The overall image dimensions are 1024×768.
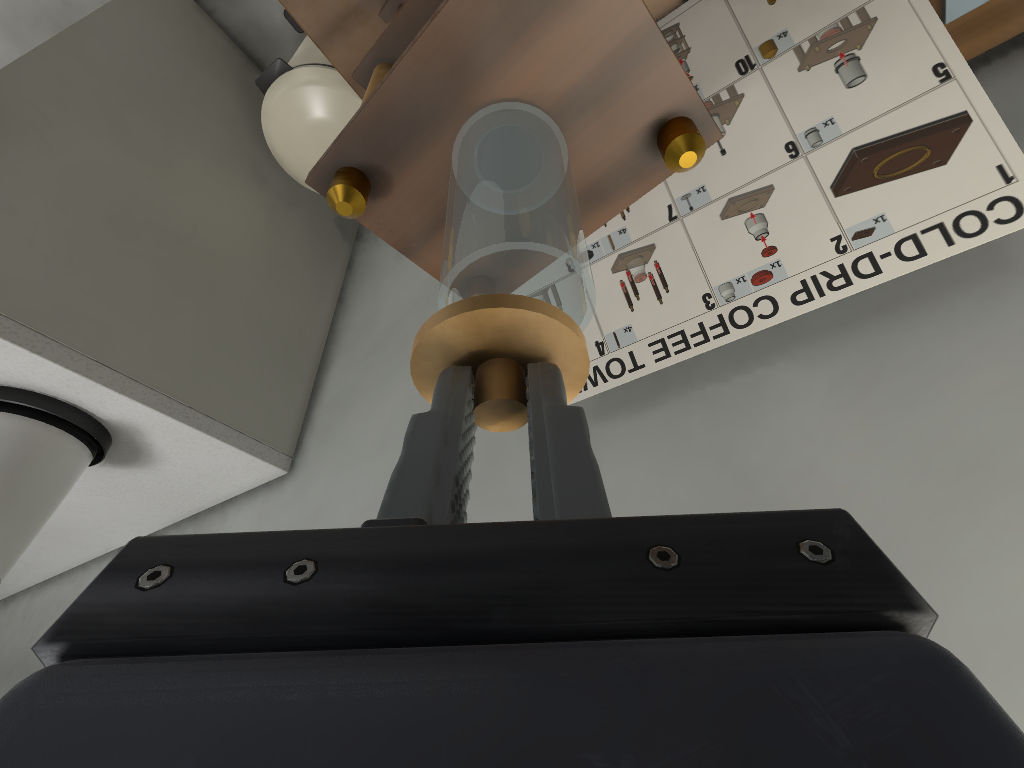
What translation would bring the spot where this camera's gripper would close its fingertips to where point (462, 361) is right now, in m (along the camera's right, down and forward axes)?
(-0.012, -0.010, -0.004)

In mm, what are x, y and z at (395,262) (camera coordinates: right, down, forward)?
(-245, -255, 1047)

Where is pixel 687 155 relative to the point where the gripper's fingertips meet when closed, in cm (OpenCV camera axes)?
(8.4, -10.7, 6.6)

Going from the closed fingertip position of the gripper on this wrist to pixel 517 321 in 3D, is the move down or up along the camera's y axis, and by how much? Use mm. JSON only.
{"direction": "up", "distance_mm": 21}

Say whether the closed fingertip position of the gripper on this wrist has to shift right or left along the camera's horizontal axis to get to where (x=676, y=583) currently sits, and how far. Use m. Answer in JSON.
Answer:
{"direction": "right", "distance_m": 0.025}

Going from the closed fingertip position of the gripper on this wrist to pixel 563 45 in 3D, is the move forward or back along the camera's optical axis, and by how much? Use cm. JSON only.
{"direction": "forward", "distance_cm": 5.0}

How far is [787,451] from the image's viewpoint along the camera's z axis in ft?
1.357

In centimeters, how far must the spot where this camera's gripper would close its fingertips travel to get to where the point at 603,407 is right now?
39.4

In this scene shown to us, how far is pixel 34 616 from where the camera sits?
44.87 inches

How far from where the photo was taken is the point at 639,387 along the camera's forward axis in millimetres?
531

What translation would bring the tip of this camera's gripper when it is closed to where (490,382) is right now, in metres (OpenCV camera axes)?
(-0.003, -0.003, -0.011)

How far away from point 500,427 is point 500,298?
41 mm

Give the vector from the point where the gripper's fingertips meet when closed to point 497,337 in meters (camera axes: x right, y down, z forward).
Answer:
(-0.001, -0.016, -0.012)

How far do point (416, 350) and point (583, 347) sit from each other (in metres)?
0.052

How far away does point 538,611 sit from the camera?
0.204 ft

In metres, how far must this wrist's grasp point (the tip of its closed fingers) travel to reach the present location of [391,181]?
0.156

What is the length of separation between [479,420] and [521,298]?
1.57 inches

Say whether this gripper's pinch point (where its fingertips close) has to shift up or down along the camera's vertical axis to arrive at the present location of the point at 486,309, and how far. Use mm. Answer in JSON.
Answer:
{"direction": "up", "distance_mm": 24}

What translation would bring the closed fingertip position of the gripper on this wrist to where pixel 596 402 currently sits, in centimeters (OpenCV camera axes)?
(9.7, 1.8, 38.9)

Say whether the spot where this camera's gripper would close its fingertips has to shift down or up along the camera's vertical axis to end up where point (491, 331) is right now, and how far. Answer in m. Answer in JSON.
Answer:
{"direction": "up", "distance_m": 0.018}
